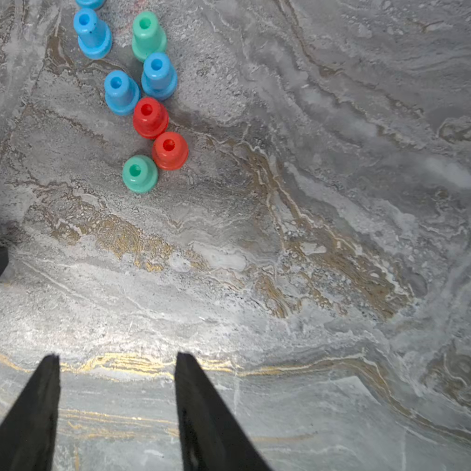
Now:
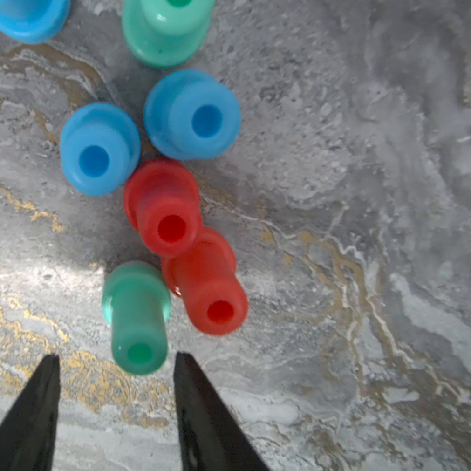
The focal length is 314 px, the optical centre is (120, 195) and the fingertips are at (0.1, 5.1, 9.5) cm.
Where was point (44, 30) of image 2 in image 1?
[101, 50]
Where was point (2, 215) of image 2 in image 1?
[77, 137]
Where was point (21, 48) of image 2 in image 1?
[92, 62]
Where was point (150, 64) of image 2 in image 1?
[141, 59]
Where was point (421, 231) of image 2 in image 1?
[295, 136]
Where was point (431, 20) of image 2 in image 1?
[271, 35]
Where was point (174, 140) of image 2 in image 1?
[152, 85]
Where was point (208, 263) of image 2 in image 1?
[174, 150]
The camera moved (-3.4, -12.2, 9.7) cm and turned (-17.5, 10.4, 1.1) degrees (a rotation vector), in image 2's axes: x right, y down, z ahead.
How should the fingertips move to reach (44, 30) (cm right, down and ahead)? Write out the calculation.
Match in image 1: (101, 50)
Lens distortion: small, but non-square pixels can throw off triangulation
Depth by eye ≈ 9.3 cm
Right of the camera ≈ -2.3 cm
Down from the camera ≈ -4.5 cm
From the fingertips = (right, down, depth) − fingertips = (-2.3, -4.5, 9.3) − (0.1, 5.1, 9.5) = (-2.4, -9.6, -0.2) cm
Between the fingers? no
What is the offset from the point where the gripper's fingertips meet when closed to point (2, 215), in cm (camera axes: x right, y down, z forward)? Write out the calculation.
Match in image 1: (77, 137)
Lens distortion: small
With the camera's turn undone = (77, 137) rotated by (17.5, -10.4, -1.1) degrees = (5, 24)
Disparity in y = 24 − 215 = -191 px
Pixels from centre = 24 − 195 = -171 px
Depth = (focal length × move down − pixels from centre × move ahead) / disparity = (314 × (-12.2) − (-171) × 9.7) / (-191) = (-3830.8 − (-1658.7)) / (-191) = -2172.1 / (-191) = 11.4 cm
Right of the camera = (x − centre x) × depth / focal length = (2 − 120) × 11.4 / 314 = -4.3 cm
Down from the camera = (y − centre y) × depth / focal length = (215 − 195) × 11.4 / 314 = 0.7 cm
From the fingertips = (right, down, depth) − fingertips = (-4.3, 0.7, 11.4) − (0.1, 5.1, 9.5) = (-4.4, -4.4, 1.9) cm
Between the fingers? no
